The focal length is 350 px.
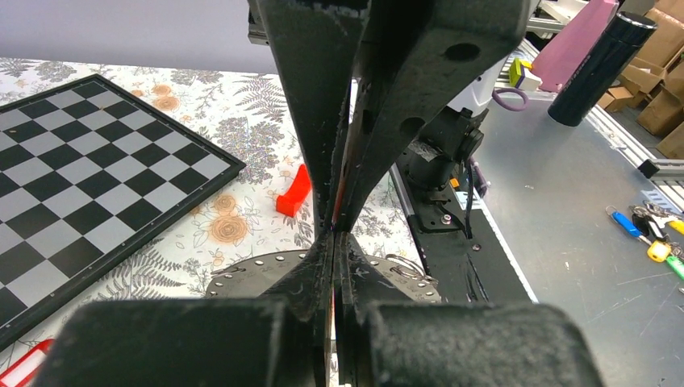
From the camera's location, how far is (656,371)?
38.9 centimetres

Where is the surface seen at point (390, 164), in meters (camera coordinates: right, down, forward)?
(0.016, -0.011, 0.120)

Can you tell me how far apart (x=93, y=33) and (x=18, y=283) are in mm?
479

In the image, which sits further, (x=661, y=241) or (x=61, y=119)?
(x=661, y=241)

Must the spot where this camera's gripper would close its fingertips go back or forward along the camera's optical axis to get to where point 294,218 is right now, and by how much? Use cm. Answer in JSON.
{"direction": "forward", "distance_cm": 30.1}

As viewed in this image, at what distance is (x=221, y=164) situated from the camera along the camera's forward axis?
46.5 cm

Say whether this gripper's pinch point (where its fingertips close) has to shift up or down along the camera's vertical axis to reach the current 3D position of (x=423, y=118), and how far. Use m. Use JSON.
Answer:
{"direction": "up", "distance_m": 0.042}

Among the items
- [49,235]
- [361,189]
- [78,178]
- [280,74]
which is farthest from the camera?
[78,178]

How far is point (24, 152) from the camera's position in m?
0.42

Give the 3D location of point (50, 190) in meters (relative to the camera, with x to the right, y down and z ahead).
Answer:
(-0.336, -0.008, 0.393)

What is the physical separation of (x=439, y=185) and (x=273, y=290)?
454mm

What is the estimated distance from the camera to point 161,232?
15.92 inches

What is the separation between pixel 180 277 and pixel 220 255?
0.05 metres

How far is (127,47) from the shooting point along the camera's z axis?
2.043 feet

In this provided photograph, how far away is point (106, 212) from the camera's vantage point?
387 millimetres

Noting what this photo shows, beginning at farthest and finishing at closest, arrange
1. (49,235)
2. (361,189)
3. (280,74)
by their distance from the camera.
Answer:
1. (49,235)
2. (361,189)
3. (280,74)

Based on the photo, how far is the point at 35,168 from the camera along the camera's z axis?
410mm

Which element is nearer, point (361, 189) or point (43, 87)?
point (361, 189)

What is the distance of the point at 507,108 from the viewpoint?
702 mm

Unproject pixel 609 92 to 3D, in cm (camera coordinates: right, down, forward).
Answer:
(206.7, -81.7, 266.7)

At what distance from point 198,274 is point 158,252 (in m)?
0.06

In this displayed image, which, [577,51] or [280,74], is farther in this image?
[577,51]

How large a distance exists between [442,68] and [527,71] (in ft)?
2.90

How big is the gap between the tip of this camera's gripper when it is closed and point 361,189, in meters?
0.03

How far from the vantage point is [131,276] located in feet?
1.19

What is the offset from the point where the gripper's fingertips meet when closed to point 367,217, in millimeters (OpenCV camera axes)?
(34, 9, 324)

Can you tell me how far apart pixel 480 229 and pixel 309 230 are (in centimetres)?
24.0
